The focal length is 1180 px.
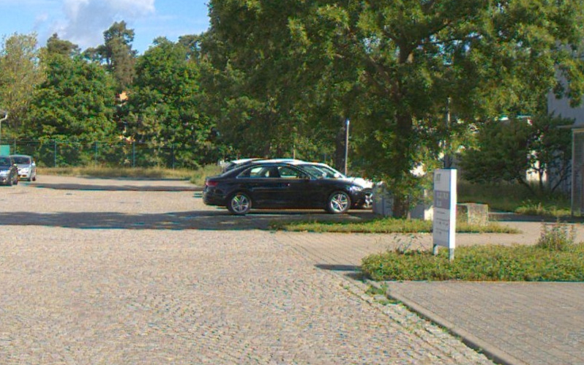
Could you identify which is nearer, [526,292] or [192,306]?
[192,306]

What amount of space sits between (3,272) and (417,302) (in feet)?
19.9

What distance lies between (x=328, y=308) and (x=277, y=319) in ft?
3.67

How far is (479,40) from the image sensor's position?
24.7m

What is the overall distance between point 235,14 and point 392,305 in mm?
13059

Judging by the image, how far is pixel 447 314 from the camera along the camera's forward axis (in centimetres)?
1217

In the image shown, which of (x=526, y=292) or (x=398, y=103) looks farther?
(x=398, y=103)

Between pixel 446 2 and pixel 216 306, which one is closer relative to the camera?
pixel 216 306

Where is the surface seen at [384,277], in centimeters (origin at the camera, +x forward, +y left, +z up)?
(1536, -117, -116)

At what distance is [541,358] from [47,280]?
744cm

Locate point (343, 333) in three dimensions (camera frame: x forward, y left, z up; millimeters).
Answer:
(10885, -459, -1306)

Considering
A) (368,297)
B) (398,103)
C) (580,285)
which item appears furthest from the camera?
(398,103)

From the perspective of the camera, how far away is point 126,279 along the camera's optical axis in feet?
50.0

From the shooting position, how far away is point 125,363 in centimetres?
913

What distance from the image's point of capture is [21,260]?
1771 centimetres

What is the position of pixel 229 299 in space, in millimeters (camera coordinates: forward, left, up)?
(13334, 703, -1255)

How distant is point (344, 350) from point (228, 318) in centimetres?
226

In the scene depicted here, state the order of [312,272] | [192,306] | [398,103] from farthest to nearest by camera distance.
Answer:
[398,103]
[312,272]
[192,306]

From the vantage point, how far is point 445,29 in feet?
84.3

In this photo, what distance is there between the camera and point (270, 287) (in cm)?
1457

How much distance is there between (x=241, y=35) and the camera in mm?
25722

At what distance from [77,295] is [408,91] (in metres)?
14.7

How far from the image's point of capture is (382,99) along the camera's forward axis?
2709 cm
